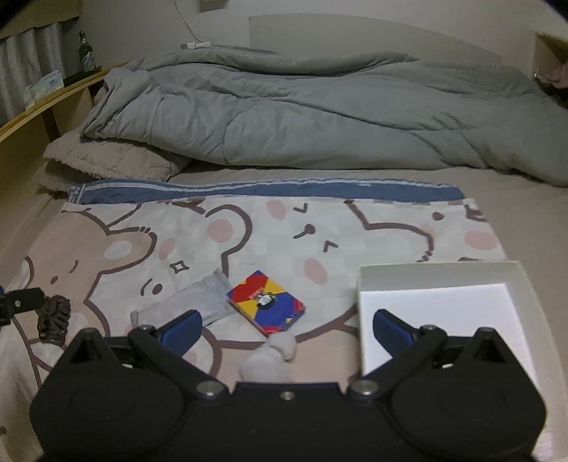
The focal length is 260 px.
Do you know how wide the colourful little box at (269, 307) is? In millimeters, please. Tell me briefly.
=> The colourful little box at (269, 307) measures 61 millimeters across.
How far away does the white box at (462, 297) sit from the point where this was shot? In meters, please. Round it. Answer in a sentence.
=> The z-distance from the camera to the white box at (462, 297) is 0.32 meters.
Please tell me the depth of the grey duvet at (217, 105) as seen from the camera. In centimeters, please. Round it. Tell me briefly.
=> The grey duvet at (217, 105) sits 59 centimeters from the camera.
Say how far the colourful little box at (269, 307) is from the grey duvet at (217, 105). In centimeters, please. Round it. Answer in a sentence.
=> The straight-line distance between the colourful little box at (269, 307) and the grey duvet at (217, 105) is 54 centimeters.
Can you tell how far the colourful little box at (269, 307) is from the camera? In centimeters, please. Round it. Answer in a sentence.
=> The colourful little box at (269, 307) has a depth from the camera of 33 centimeters.
